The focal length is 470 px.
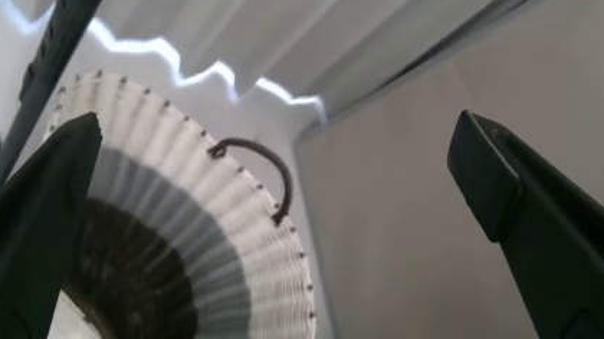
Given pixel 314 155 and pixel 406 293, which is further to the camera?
pixel 314 155

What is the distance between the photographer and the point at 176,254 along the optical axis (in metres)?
0.871

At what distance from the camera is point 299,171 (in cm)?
151.0

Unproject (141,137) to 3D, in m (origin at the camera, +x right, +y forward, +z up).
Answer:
(-0.251, 0.701, 0.051)

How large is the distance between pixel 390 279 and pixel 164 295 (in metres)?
0.581

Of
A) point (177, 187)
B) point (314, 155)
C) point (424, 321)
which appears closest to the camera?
point (177, 187)

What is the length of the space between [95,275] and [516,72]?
1023 mm

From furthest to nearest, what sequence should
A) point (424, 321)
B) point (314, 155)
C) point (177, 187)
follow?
point (314, 155) → point (424, 321) → point (177, 187)

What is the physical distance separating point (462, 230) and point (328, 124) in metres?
0.527

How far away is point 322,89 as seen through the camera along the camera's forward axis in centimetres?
152.7

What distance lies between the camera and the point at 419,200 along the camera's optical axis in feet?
3.993

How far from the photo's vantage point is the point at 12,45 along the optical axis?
0.994m

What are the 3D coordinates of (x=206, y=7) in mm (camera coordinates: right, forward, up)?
(-248, 1161, 422)

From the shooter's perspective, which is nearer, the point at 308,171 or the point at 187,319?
the point at 187,319

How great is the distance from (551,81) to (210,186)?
78.8 cm

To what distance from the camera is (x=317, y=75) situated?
4.767ft

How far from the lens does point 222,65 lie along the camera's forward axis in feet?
4.447

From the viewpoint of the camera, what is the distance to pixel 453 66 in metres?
1.222

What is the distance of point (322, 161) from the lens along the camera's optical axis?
1454 millimetres

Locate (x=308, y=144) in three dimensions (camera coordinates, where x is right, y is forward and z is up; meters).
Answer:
(0.016, 1.507, 0.084)

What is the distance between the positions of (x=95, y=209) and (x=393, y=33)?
0.929 metres

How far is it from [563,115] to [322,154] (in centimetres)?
64.5
